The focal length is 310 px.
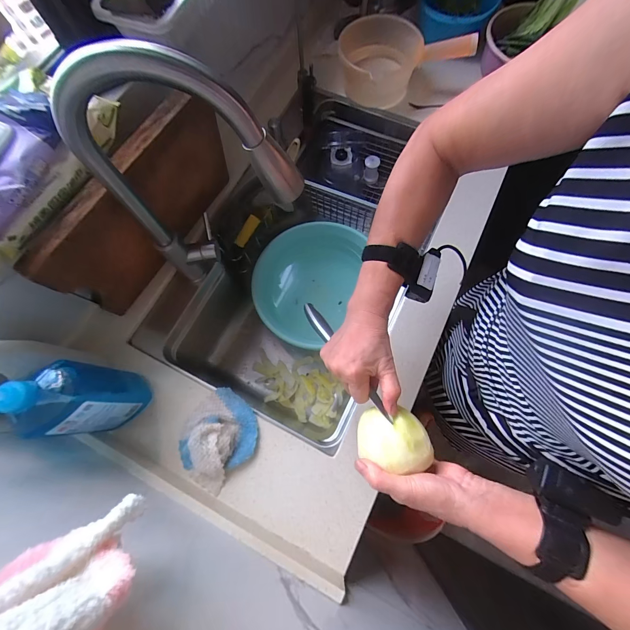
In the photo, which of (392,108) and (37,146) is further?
(392,108)

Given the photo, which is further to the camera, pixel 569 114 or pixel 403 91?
pixel 403 91

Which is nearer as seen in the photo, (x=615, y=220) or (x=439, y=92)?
(x=615, y=220)

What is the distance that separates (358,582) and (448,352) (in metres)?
0.425

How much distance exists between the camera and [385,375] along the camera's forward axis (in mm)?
368

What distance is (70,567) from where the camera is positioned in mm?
219

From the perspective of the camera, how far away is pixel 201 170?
1.978 ft

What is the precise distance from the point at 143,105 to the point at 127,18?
0.364 feet

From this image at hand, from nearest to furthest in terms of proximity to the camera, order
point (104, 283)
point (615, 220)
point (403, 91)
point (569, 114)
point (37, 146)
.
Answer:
point (615, 220) < point (569, 114) < point (37, 146) < point (104, 283) < point (403, 91)

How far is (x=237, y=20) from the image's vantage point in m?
0.739

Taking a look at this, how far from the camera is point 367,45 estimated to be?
743 mm

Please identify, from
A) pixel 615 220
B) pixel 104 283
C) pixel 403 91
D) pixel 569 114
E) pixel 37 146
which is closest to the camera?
pixel 615 220

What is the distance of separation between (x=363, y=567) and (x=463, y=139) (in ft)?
2.404

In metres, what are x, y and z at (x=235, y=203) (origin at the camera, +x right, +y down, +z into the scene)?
(-0.188, -0.262, 0.720)

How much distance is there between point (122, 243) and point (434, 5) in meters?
0.971

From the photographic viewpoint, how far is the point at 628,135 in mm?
199

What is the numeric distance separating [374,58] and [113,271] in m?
0.778

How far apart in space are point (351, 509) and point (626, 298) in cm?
45.9

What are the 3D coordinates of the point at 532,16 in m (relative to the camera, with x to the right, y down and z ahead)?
(0.502, -0.690, 0.706)

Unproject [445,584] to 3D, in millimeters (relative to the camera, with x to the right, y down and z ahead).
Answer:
(624, 1289, 1464)

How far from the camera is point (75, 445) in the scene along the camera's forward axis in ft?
1.506

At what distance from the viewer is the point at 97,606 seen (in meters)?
0.195

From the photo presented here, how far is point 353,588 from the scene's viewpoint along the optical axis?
0.488 meters
